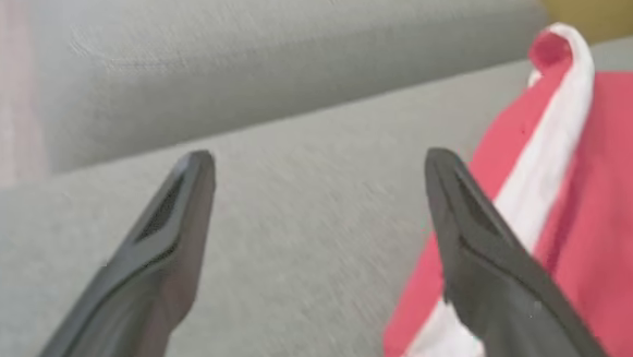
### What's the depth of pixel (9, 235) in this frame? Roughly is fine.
22 centimeters.

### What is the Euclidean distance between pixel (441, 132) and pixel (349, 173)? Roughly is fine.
7 centimeters.

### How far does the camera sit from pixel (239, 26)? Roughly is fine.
47 centimeters.

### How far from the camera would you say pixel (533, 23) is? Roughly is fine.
63 centimeters.

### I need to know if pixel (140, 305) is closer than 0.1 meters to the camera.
Yes.

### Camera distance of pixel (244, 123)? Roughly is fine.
47 centimeters.

